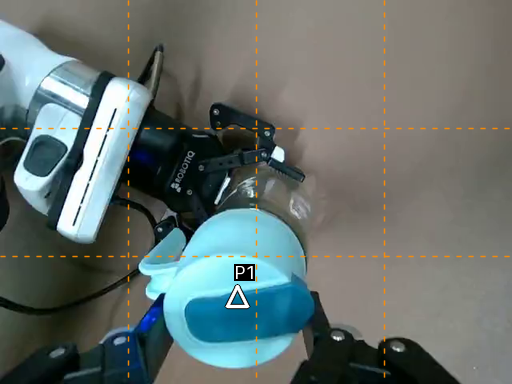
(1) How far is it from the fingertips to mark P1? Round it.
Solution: It measures 4 cm.
